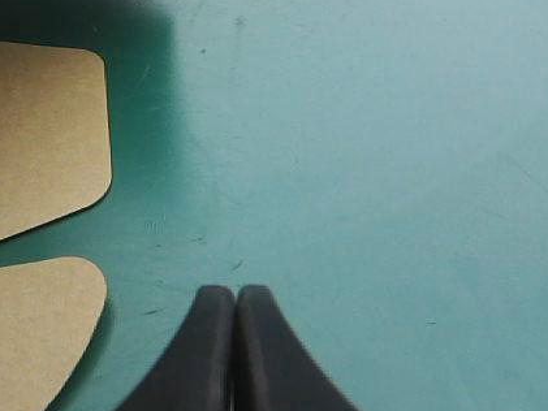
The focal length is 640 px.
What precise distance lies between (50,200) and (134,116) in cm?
7.0

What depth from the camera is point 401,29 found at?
41.1cm

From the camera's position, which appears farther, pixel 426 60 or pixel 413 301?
pixel 426 60

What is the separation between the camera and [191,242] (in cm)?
30.6

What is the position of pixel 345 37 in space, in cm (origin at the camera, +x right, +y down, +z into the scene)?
(4.5, -10.6, 40.3)

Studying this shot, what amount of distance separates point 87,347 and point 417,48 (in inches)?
10.33

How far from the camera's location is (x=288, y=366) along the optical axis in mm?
91

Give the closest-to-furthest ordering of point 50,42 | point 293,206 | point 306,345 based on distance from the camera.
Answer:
point 306,345 → point 293,206 → point 50,42

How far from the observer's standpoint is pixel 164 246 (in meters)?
0.304

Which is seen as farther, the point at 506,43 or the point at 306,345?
the point at 506,43

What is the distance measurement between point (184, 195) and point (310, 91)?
10.4cm

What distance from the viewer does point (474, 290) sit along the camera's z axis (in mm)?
301

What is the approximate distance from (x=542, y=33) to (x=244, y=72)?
0.191m

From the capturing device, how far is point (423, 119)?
0.364 metres

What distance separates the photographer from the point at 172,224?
1.022ft

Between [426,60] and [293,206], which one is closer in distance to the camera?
[293,206]

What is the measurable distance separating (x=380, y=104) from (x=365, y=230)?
0.089m

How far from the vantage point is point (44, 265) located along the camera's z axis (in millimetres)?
292

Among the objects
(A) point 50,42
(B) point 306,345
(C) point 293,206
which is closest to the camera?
(B) point 306,345

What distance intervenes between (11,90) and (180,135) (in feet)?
0.342

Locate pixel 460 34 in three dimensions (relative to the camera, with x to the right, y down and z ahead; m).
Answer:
(0.117, -0.108, 0.411)

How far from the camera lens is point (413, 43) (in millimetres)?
403

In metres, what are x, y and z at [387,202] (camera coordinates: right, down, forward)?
(0.056, -0.002, 0.328)
